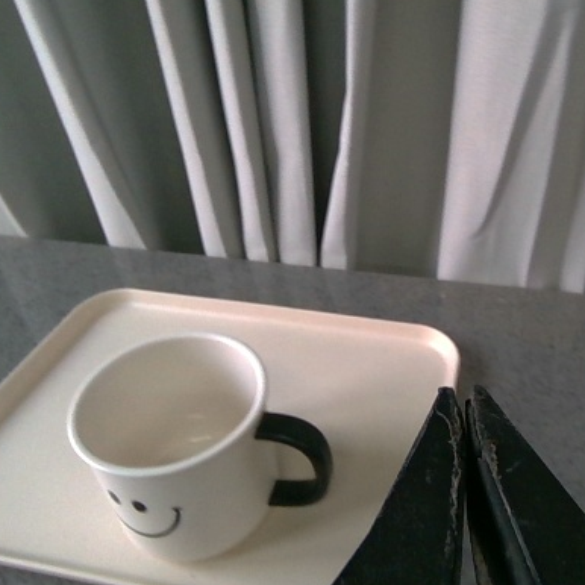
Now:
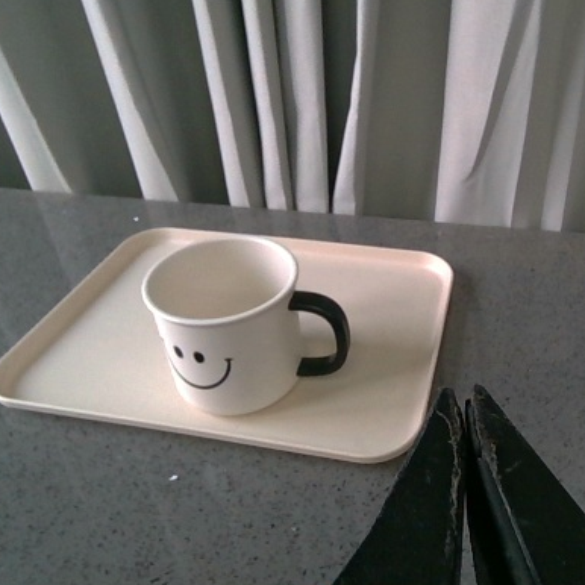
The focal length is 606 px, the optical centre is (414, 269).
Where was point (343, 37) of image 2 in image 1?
[330, 71]
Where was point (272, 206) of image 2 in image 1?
[252, 257]
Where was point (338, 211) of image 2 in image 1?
[327, 264]
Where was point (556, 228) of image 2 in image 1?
[578, 289]
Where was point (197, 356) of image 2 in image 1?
[138, 505]
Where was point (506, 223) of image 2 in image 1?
[521, 282]
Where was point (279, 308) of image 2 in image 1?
[241, 442]
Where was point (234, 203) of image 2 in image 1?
[209, 253]
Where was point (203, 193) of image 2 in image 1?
[176, 236]
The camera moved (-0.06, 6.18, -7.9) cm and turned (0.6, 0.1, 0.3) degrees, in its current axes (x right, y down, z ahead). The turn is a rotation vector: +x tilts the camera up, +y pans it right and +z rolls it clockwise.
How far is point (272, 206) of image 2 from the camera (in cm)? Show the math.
Match in image 1: (252, 257)
Lens distortion: small
Corrected for the turn = (252, 257) rotated by (-0.6, -0.1, -0.3) degrees = (251, 264)
Disparity in y = 264 − 206 = 58 px
Pixels from centre = 264 − 269 = -5 px
Depth = (focal length × move down − pixels from centre × move ahead) / disparity = (606 × 6.18 − (-5) × (-7.9)) / 58 = (3745.08 − 39.5) / 58 = 3705.58 / 58 = 63.9 cm
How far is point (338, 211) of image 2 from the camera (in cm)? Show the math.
Match in image 1: (327, 264)
Lens distortion: small
Corrected for the turn = (327, 264) rotated by (-0.6, -0.1, -0.3) degrees = (326, 271)
Disparity in y = 271 − 211 = 60 px
Pixels from centre = 271 − 269 = 2 px
Depth = (focal length × move down − pixels from centre × move ahead) / disparity = (606 × 6.18 − 2 × (-7.9)) / 60 = (3745.08 − (-15.8)) / 60 = 3760.88 / 60 = 62.7 cm
